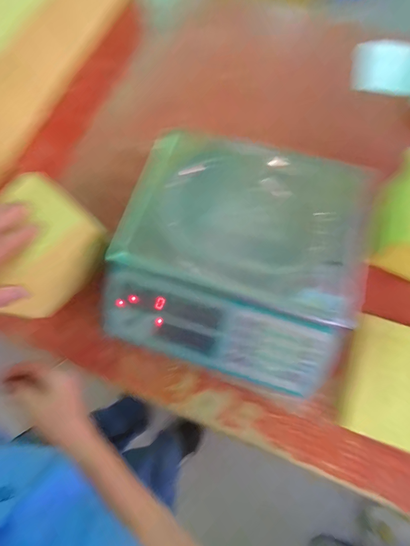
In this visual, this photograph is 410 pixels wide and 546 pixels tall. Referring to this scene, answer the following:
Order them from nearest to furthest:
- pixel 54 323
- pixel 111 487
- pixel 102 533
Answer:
pixel 102 533 < pixel 111 487 < pixel 54 323

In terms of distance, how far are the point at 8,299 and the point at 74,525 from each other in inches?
9.77

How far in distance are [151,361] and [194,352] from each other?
0.07 m

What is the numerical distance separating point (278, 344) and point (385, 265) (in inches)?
8.87

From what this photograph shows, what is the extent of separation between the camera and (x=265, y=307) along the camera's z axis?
1.146 ft

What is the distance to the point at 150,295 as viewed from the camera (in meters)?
0.38

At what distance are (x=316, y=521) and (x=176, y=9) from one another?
5.751ft

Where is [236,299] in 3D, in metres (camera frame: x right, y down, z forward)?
(0.039, 0.032, 0.355)

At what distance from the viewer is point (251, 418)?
1.273ft

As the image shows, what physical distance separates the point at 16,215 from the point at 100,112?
0.35 m

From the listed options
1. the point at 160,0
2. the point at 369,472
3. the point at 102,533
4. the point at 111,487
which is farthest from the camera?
the point at 160,0

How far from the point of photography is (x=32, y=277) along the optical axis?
359 millimetres

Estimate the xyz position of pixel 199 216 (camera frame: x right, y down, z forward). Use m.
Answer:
(-0.007, -0.074, 0.376)

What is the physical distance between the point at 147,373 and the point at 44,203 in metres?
0.27

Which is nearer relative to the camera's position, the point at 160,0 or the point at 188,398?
the point at 188,398

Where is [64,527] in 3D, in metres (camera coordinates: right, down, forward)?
(-0.105, 0.191, 0.214)

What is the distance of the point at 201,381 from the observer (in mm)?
407

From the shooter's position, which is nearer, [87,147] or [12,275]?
[12,275]

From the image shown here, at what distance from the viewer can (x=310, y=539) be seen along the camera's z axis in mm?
1076

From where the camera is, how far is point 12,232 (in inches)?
13.77

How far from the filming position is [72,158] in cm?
54.1

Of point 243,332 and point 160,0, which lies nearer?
point 243,332

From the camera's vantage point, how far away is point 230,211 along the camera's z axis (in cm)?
37.5
